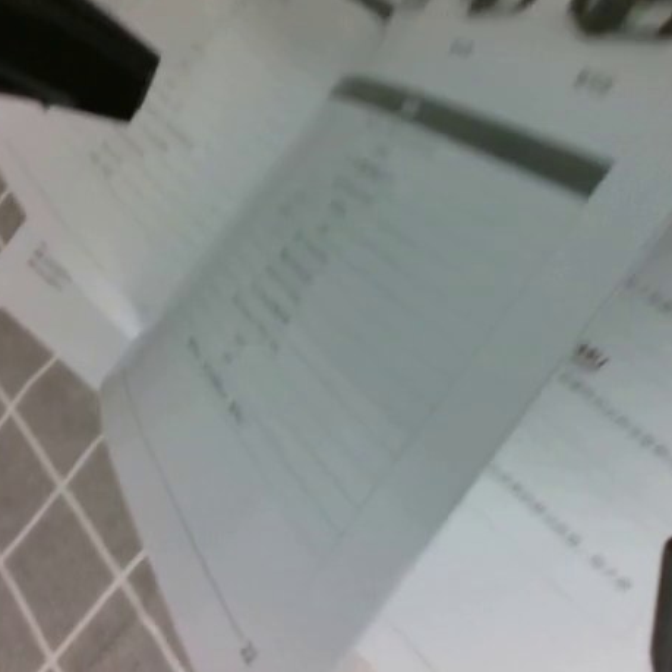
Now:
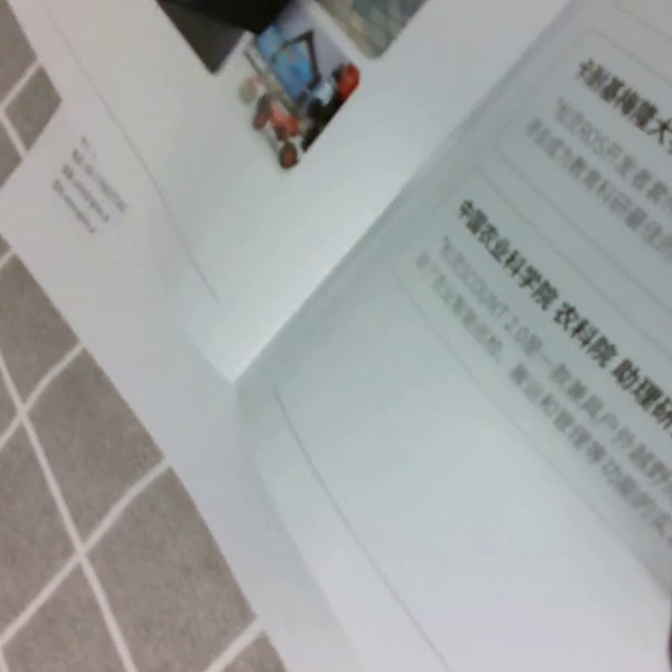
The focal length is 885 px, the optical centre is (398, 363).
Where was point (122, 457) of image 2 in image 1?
[87, 420]
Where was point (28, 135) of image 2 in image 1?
[5, 234]
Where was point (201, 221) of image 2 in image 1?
[137, 268]
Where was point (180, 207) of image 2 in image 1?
[123, 262]
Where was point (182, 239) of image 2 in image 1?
[125, 280]
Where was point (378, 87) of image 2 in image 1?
[241, 184]
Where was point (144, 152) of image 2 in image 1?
[96, 233]
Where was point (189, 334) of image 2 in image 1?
[132, 336]
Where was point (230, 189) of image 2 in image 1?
[156, 247]
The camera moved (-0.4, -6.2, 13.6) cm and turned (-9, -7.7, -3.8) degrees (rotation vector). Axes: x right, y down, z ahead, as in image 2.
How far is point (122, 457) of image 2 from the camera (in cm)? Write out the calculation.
In image 1: (87, 420)
Lens distortion: small
Without the rotation = (87, 420) rotated by (9, 7.7, 3.8) degrees = (216, 265)
Parallax in y = 265 − 457 = -192 px
Pixels from centre = 265 − 363 = -98 px
Depth = (focal length × move down − pixels from centre × move ahead) ÷ parallax = (885 × (-6.2) − (-98) × 13.6) ÷ (-192) = (-5487 − (-1332.8)) ÷ (-192) = -4154.2 ÷ (-192) = 21.6 cm
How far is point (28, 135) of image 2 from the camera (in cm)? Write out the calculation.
In image 1: (5, 234)
Lens distortion: small
Without the rotation = (5, 234) rotated by (9, 7.7, 3.8) degrees = (142, 75)
Parallax in x = 142 − 28 = 114 px
Pixels from centre = 142 − 398 = -256 px
Depth = (focal length × move right − pixels from centre × move ahead) ÷ parallax = (885 × (-0.4) − (-256) × 13.6) ÷ 114 = (-354 − (-3481.6)) ÷ 114 = 3127.6 ÷ 114 = 27.4 cm
